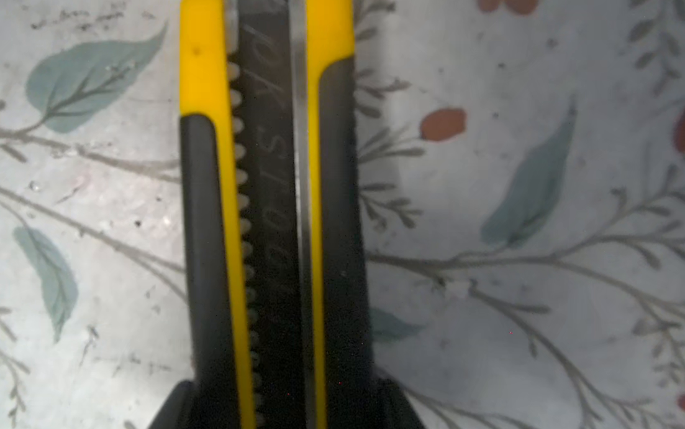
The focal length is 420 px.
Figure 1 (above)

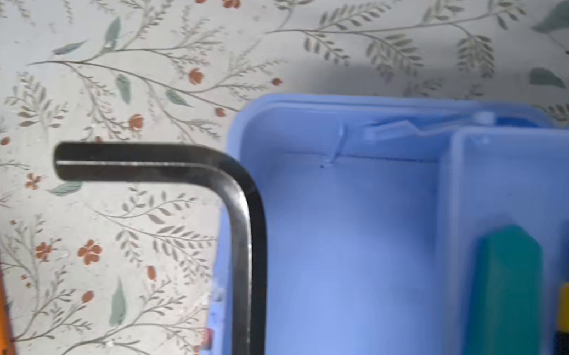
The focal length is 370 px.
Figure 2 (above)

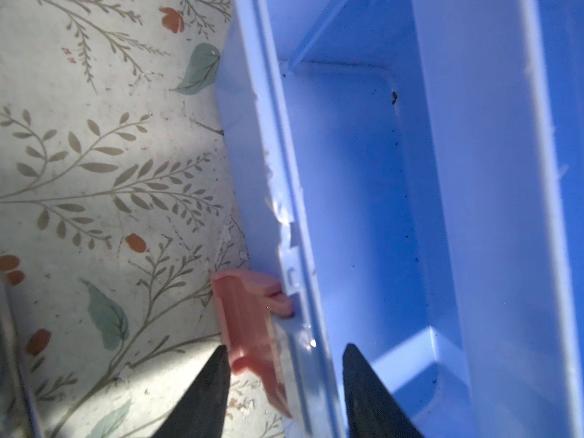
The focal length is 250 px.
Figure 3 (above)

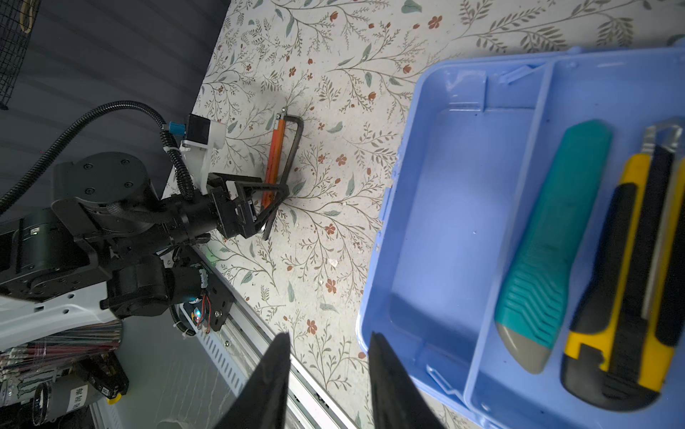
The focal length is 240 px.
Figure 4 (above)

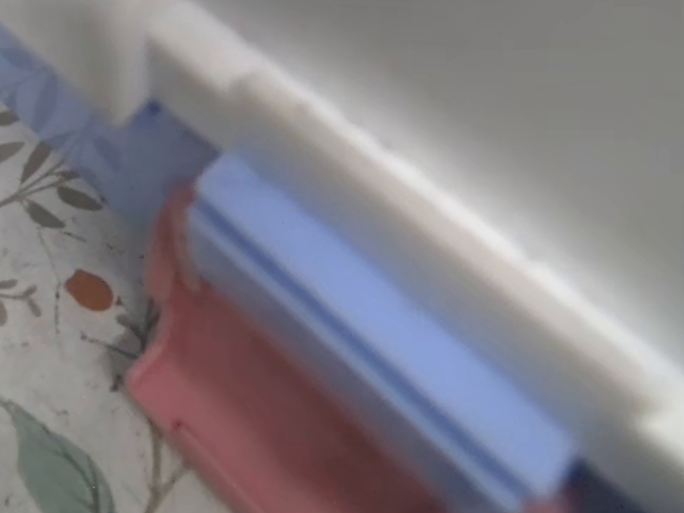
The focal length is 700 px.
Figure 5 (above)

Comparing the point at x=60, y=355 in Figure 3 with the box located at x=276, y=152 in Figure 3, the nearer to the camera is the box located at x=276, y=152 in Figure 3.
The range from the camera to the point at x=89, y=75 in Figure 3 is one hundred six millimetres.
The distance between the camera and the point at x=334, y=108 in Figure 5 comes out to fifty-one millimetres.
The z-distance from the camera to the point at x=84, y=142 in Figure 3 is one hundred five millimetres.
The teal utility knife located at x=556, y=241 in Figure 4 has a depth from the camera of one hundred fifty-seven millimetres.
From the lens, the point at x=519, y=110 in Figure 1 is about eighty-eight millimetres away.
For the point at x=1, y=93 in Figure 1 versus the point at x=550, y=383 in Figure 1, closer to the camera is the point at x=1, y=93 in Figure 1.
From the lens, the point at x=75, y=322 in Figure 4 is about three hundred thirty millimetres away.
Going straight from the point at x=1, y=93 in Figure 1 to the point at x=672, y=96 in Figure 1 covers one hundred thirty-six millimetres.
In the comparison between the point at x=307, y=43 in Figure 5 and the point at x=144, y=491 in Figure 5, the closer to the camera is the point at x=307, y=43 in Figure 5.
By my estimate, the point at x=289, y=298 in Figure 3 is eighty-one millimetres from the camera.
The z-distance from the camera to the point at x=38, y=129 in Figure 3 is ninety-eight millimetres.
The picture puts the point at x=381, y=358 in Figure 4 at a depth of seventy-seven millimetres.
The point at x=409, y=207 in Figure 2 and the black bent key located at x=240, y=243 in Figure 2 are one hundred eighty-nine millimetres apart.
